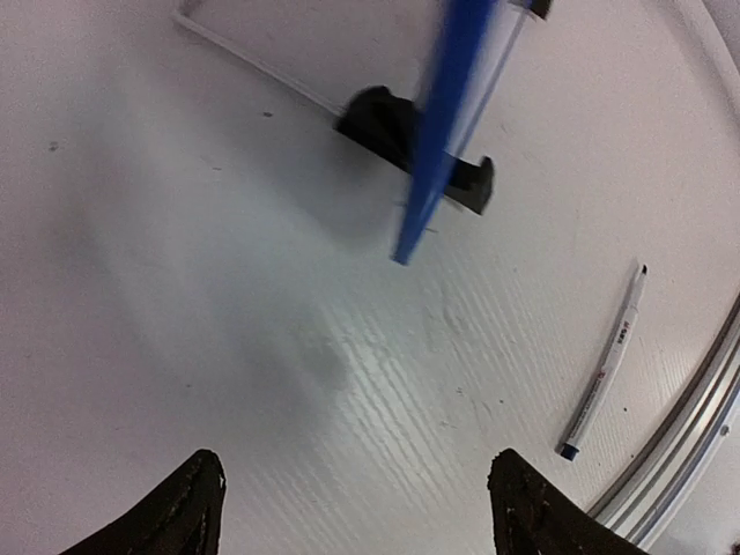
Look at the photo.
What is the depth value of the marker? Reply in plain English.
=> The z-distance from the camera to the marker is 20.4cm.
How far must I translate sideways so my jaws align with the marker? Reply in plain English.
=> The lateral offset of the marker from the gripper fingertips is 15.0cm right.
